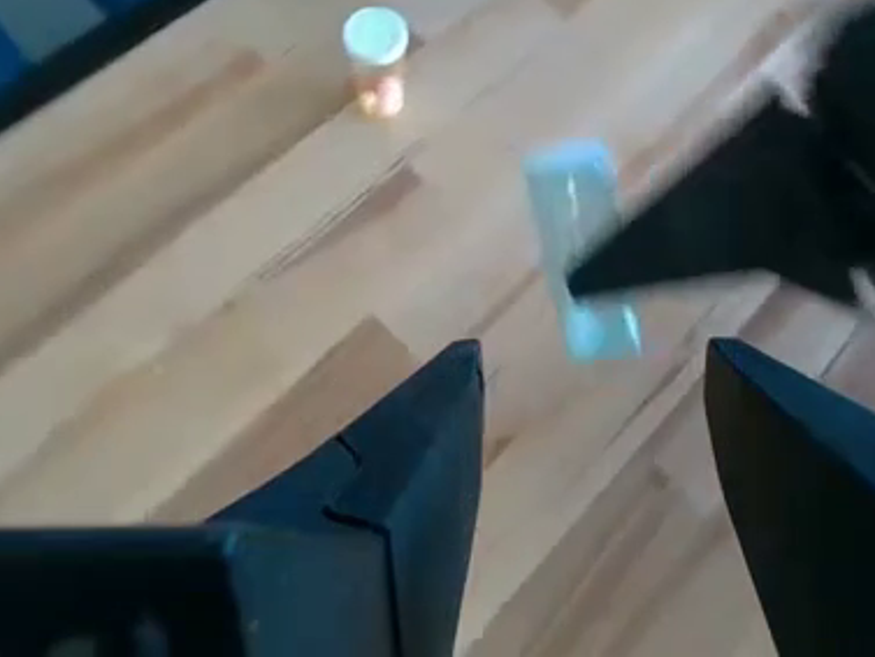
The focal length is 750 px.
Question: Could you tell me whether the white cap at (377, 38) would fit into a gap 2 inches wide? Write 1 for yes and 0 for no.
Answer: 1

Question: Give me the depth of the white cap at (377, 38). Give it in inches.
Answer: 13.0 inches

